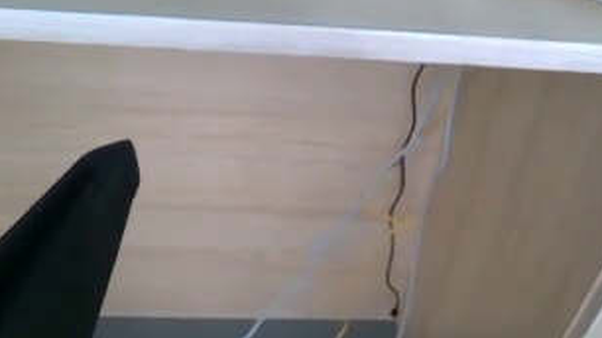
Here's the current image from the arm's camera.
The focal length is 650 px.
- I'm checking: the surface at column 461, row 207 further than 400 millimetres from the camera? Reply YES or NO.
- YES
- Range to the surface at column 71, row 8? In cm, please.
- 35.4 centimetres
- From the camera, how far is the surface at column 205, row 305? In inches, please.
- 50.8 inches
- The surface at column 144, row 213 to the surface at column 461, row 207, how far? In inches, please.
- 21.3 inches
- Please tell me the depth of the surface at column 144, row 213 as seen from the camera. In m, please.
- 1.132 metres
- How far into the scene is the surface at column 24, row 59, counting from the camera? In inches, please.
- 36.9 inches
